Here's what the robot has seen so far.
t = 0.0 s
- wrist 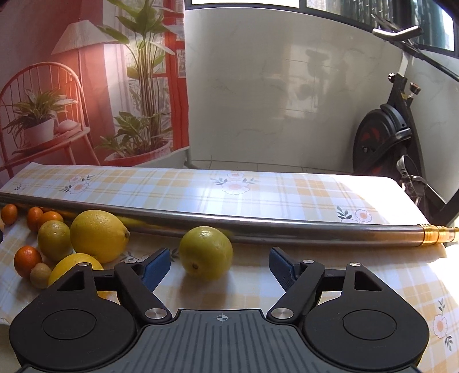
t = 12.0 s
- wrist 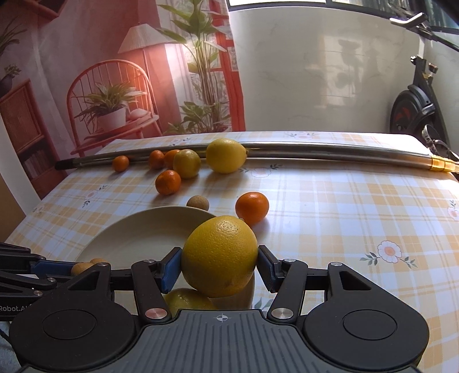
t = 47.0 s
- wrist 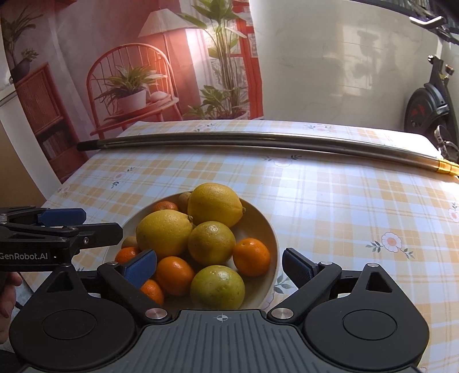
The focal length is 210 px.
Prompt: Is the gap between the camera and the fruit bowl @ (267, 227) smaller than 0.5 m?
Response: yes

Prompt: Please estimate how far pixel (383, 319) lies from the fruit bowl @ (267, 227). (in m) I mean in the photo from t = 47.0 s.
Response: ~0.182 m

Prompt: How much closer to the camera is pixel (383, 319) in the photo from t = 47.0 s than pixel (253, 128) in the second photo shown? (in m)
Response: 1.361 m

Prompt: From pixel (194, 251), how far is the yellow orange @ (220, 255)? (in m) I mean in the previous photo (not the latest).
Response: ~0.015 m

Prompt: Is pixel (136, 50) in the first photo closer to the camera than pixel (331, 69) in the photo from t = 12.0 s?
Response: yes

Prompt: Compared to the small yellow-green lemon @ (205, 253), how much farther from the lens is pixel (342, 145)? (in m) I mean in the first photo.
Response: ~1.035 m

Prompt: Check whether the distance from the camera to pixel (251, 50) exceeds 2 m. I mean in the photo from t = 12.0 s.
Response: no

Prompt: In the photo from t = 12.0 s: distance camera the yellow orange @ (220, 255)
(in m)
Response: ~0.116 m

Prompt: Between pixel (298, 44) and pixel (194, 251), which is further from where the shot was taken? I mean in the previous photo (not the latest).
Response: pixel (298, 44)

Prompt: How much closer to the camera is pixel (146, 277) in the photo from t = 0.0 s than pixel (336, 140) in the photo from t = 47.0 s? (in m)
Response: 0.235 m

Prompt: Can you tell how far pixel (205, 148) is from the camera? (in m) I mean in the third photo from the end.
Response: ~1.337 m

